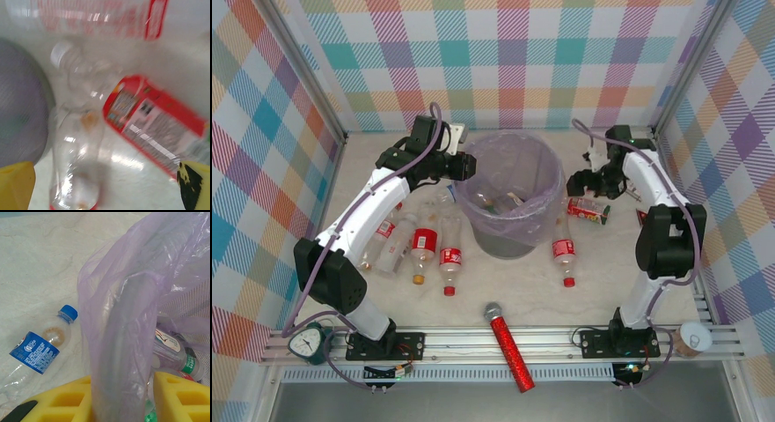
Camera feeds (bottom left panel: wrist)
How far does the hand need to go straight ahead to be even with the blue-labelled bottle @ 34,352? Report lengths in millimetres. 131 millimetres.
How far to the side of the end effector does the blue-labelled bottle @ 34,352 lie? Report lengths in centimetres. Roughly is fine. 13 centimetres to the left.
